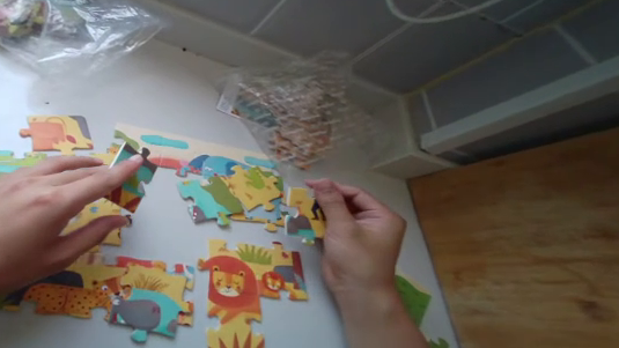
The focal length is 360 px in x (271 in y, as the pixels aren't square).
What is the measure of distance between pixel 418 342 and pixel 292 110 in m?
0.303

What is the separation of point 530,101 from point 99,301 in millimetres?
490

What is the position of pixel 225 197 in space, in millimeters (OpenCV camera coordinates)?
(-82, 34, 382)

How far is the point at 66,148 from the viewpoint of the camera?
28.8 cm

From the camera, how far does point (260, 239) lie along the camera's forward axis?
0.389 meters

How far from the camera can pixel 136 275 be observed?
0.279 meters

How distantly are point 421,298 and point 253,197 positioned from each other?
0.745 ft

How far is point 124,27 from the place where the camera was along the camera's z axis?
32.3 centimetres

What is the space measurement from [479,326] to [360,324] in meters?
0.185

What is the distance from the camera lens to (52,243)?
0.176 m

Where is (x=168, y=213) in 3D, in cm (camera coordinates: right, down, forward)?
(-12.6, 5.3, 33.2)

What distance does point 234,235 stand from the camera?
1.215 ft

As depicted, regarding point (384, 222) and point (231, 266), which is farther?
point (384, 222)

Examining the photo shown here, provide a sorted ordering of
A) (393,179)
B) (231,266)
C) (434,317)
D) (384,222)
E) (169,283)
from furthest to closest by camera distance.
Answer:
(393,179), (434,317), (384,222), (231,266), (169,283)

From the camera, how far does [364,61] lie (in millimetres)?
612

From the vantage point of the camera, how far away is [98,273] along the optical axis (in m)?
0.260

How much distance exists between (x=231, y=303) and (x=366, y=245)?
13.1cm

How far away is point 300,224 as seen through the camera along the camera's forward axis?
0.369 m

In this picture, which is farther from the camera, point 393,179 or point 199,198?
point 393,179

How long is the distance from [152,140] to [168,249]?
152 millimetres

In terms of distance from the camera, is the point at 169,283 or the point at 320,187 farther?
the point at 320,187

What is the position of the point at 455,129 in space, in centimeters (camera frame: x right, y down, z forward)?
(15.8, -7.5, 54.3)

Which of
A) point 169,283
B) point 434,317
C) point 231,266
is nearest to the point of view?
point 169,283
